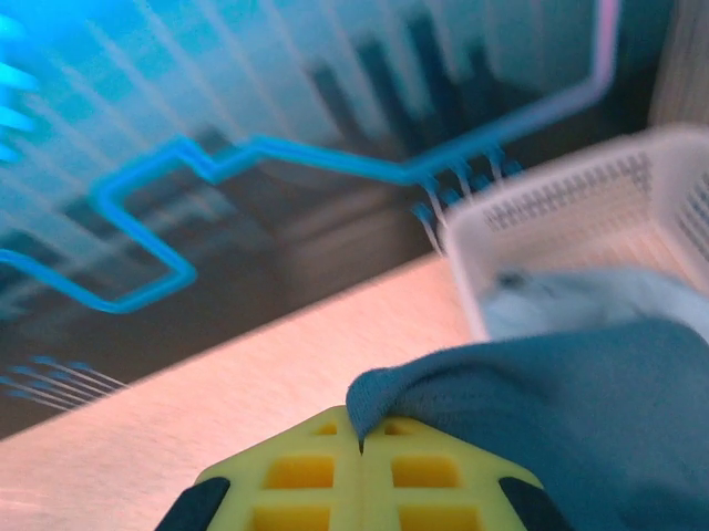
Along the depth axis, the spot at (374,149) lies beyond the spot at (222,40) by 4.1 inches.
Out of the spot at (623,184) and the spot at (363,460), closest to the camera is the spot at (363,460).
Relative to the camera, the spot at (60,90) sits at a depth of 12.6 inches.
Between the spot at (349,237) and the spot at (218,470), the one that lies farther from the camera is the spot at (349,237).
The distance separating the spot at (363,460) and the spot at (374,149) is roughly 15.0 inches.
